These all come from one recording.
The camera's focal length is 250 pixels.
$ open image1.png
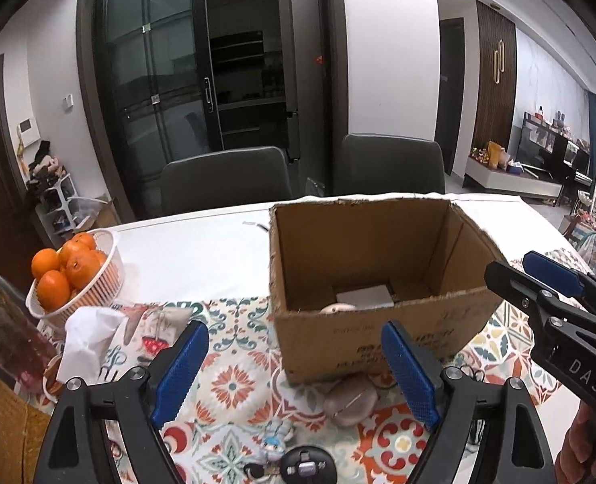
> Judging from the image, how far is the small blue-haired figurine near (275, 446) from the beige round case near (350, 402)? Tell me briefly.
Somewhere around 0.087 meters.
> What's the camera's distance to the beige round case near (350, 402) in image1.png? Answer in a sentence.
The camera is 0.205 meters from the beige round case near (350, 402) in image1.png.
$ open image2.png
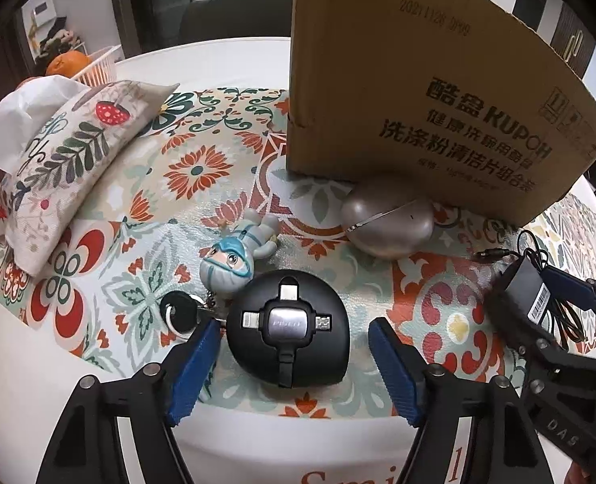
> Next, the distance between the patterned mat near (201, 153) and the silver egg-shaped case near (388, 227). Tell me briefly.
Around 0.148 meters, point to point.
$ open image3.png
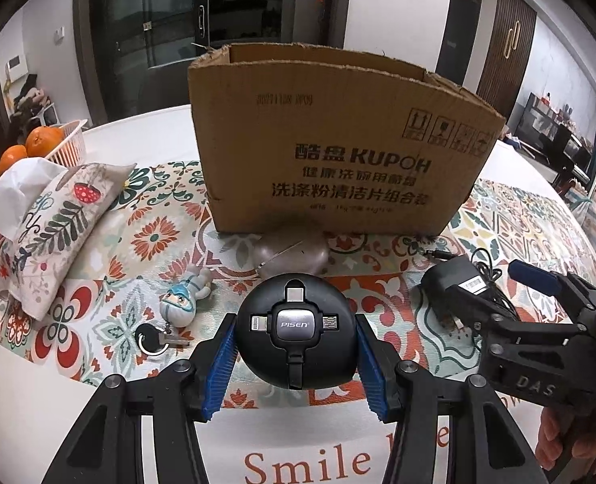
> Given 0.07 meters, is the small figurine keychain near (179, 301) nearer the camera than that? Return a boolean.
false
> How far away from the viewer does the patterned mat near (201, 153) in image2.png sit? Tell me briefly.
Somewhere near 0.177 meters.
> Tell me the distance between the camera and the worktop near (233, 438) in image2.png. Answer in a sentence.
I'd say 0.088 meters.
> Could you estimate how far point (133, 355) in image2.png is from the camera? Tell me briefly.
Depth: 0.102 meters.
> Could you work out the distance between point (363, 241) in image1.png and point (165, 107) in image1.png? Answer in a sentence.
I get 1.436 meters.
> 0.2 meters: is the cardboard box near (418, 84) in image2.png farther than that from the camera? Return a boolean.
false
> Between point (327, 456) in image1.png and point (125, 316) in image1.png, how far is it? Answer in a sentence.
I'd say 0.283 meters.
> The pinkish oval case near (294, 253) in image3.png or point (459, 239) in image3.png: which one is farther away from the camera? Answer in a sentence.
The more distant is point (459, 239) in image3.png.
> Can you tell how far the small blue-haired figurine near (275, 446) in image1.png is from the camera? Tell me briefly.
Somewhere near 0.173 meters.
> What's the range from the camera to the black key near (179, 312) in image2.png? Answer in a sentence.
The depth is 0.110 meters.
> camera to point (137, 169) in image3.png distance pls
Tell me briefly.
0.293 meters, roughly.
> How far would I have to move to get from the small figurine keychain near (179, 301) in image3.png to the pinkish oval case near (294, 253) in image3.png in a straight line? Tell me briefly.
0.087 meters
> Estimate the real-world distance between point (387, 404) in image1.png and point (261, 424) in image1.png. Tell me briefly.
Approximately 0.140 meters.
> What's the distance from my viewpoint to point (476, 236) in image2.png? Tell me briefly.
Estimated at 0.156 meters.
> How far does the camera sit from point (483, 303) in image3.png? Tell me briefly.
Maybe 0.106 meters.
